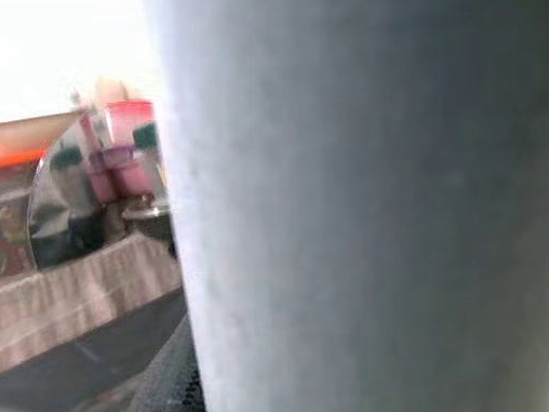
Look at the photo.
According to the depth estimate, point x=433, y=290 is 5.0 centimetres from the camera.
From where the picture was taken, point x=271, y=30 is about 4.7 centimetres away.
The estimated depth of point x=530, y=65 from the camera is 4.5 centimetres.
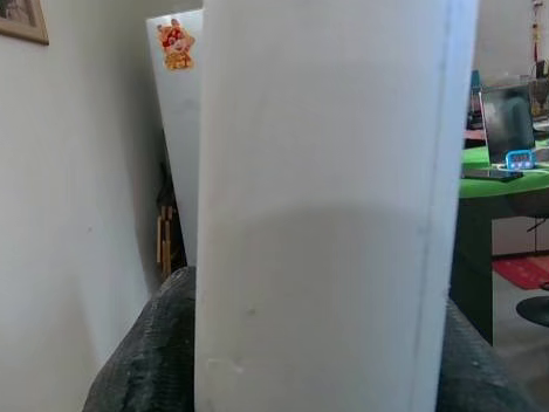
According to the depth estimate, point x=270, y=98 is 6.5 centimetres from the camera.
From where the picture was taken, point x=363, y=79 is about 6.1 centimetres away.
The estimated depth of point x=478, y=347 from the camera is 6.8 centimetres.
